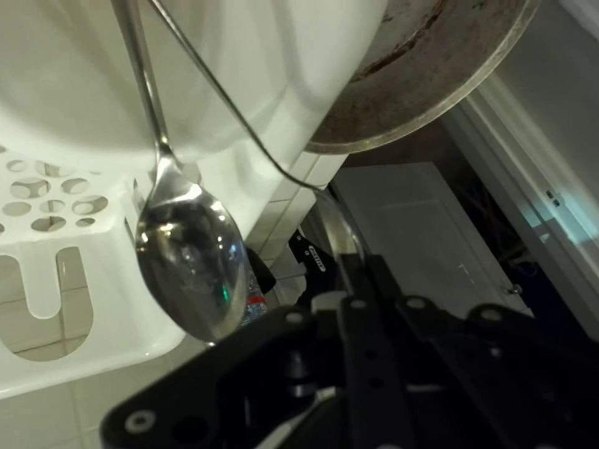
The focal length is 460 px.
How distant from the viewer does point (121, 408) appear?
0.286 ft

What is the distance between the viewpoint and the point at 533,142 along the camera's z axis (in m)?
1.375

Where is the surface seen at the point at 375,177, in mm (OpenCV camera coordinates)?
(431, -269, 2631)

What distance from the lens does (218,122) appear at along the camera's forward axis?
171mm

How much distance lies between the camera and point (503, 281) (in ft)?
8.398

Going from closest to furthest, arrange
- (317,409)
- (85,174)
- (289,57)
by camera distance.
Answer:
1. (317,409)
2. (289,57)
3. (85,174)

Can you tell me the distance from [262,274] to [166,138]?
362mm

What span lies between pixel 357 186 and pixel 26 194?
2.322 m

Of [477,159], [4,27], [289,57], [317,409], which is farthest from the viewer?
[477,159]

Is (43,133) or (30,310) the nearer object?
(43,133)

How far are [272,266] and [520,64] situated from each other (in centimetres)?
129.5

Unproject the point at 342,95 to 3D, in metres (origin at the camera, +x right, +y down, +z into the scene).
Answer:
(0.031, -0.093, 0.333)

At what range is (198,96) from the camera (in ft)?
0.564

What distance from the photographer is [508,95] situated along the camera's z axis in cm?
147.2

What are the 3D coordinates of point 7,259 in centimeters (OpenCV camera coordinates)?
(-21.9, 2.6, 33.5)

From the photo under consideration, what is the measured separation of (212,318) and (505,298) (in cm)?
261.9

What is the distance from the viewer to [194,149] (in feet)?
0.560

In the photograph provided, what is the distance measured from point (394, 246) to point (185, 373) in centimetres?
239.1

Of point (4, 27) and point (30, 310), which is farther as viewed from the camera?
point (30, 310)

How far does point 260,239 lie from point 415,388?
17.23 inches

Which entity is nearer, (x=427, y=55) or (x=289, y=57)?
(x=289, y=57)

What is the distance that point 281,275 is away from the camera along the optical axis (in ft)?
2.034

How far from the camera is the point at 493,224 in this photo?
292.0 centimetres
